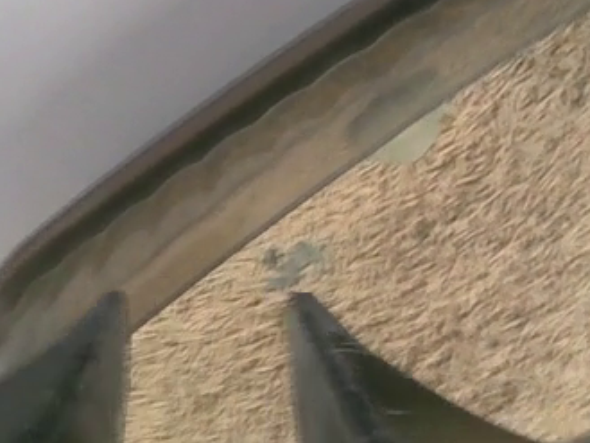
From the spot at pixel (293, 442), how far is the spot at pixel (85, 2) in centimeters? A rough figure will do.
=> 18 cm
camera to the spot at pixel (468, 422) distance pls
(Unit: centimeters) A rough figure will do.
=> 8 cm
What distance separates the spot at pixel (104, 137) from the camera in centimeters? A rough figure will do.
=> 25 cm
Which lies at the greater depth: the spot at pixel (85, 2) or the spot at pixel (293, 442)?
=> The spot at pixel (293, 442)
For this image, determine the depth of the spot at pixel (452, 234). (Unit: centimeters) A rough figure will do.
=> 26 cm
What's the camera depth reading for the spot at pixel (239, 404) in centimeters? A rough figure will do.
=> 27 cm
